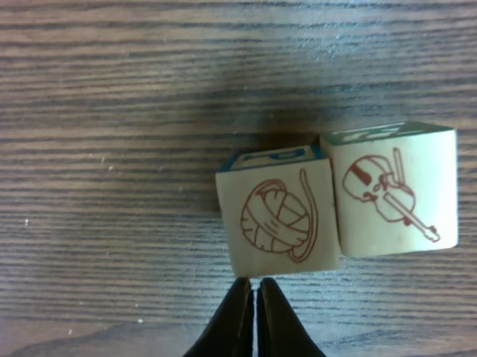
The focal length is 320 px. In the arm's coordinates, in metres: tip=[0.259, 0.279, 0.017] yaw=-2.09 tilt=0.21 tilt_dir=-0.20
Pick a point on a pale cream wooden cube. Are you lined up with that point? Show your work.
Pale cream wooden cube: pixel (274, 187)
Spot straight below the gripper: (257, 256)
Gap right in the image ≈ 0.006 m
Gap up in the image ≈ 0.034 m
Image right, in the arm's axes = (cos(yaw), sin(yaw)) = (cos(-2.09), sin(-2.09)) = (-0.496, -0.868)
Image up, in the arm's axes = (-sin(yaw), cos(yaw)) = (0.868, -0.496)
Move = gap right × image right + gap up × image up = 0.006 × (-0.496, -0.868) + 0.034 × (0.868, -0.496) = (0.027, -0.022) m
Target = tip + move = (0.259, 0.279) + (0.027, -0.022) = (0.286, 0.257) m
Distance to move = √(0.027² + (-0.022)²) = 0.035 m
Lined up (within 0.02 m)? 0.035 ≥ 0.02, so no
